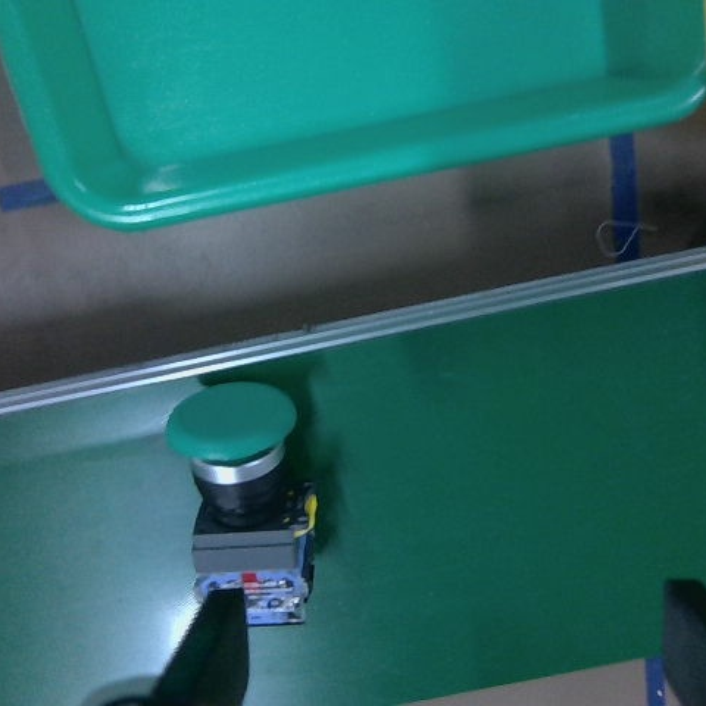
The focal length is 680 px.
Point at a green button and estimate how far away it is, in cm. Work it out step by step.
Position in the image: (228, 422)
Endpoints: (168, 422), (294, 422)
Apparent size = 294 - 168 = 126 px
Real size ≈ 3.8 cm
Distance from the camera = focal length * real size / apparent size = 680 * 3.8 / 126 = 20.5 cm
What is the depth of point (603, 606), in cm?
25.6
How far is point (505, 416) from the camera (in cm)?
23.2
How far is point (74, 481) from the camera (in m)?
0.234
